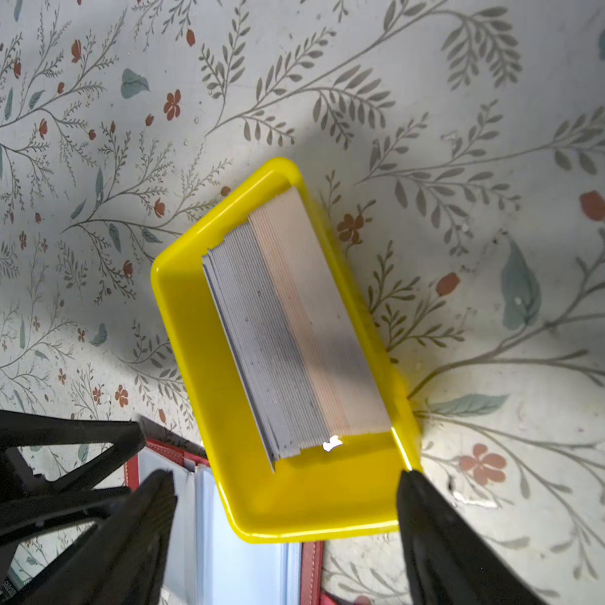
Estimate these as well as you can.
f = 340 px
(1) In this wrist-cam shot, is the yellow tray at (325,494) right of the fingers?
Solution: yep
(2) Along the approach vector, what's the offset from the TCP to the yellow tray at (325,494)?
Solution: ~33 millimeters
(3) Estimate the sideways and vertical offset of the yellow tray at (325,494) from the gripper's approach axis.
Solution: 15 millimeters to the right, then 49 millimeters down
